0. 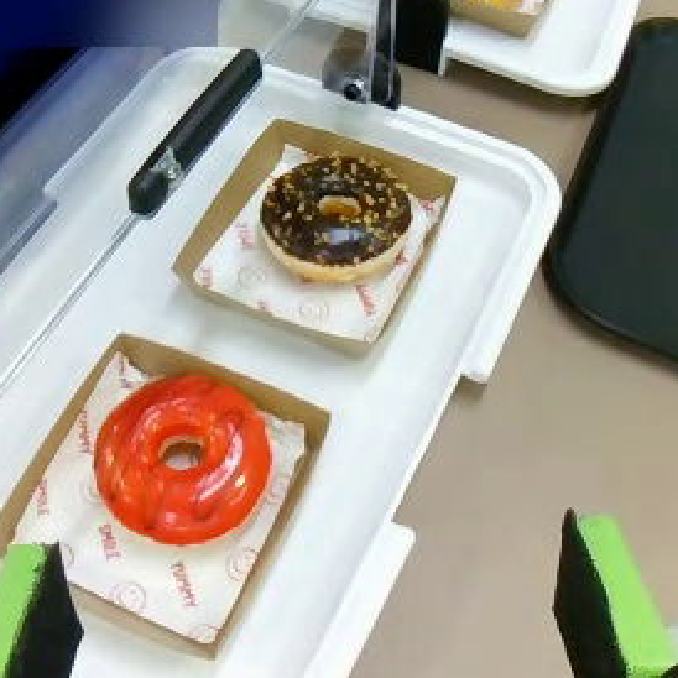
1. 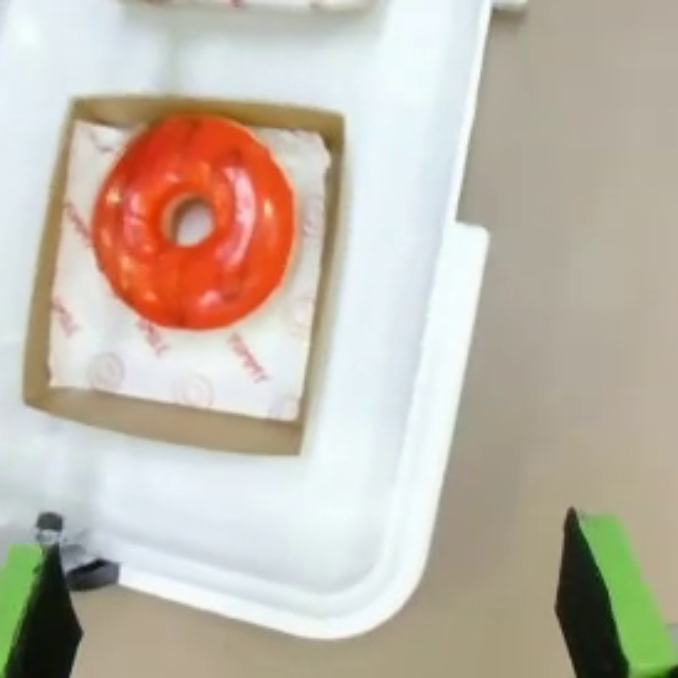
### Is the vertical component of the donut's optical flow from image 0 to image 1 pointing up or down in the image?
up

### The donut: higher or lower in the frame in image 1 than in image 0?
higher

